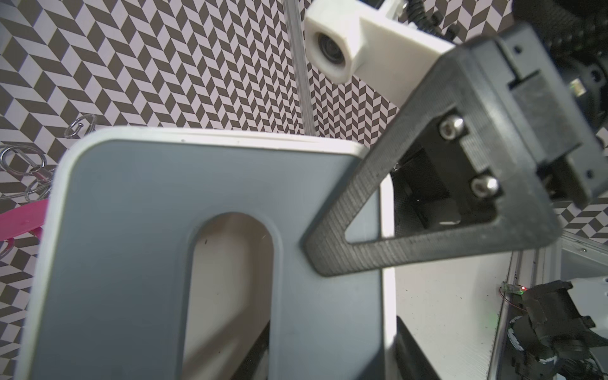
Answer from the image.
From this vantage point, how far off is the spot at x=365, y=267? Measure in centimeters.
8.3 cm
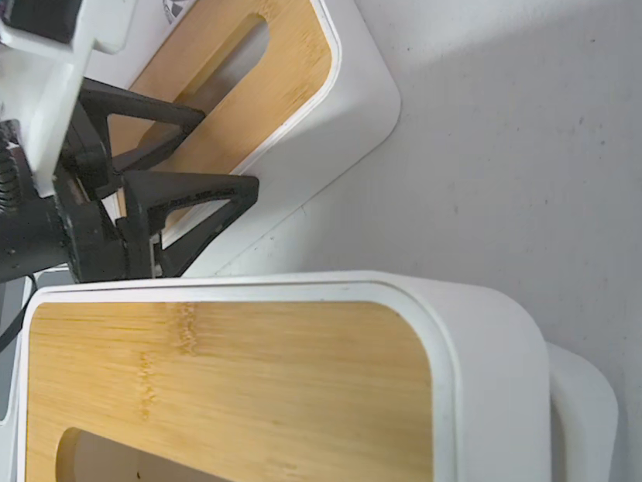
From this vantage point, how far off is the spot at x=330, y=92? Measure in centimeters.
24.8 cm
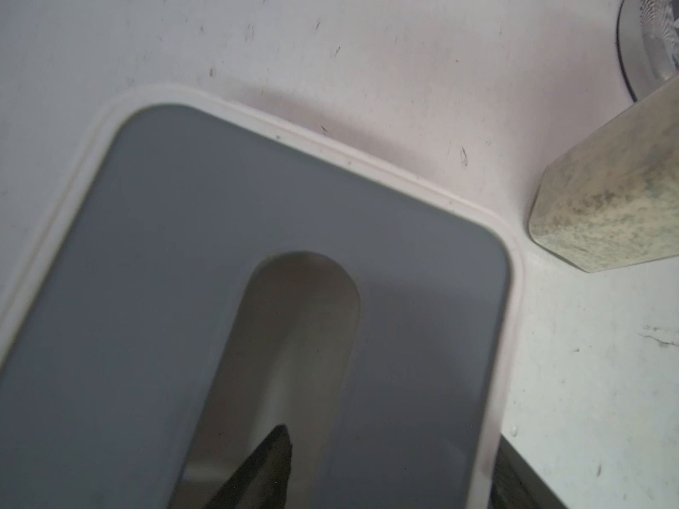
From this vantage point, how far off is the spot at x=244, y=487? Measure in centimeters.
6.6 cm
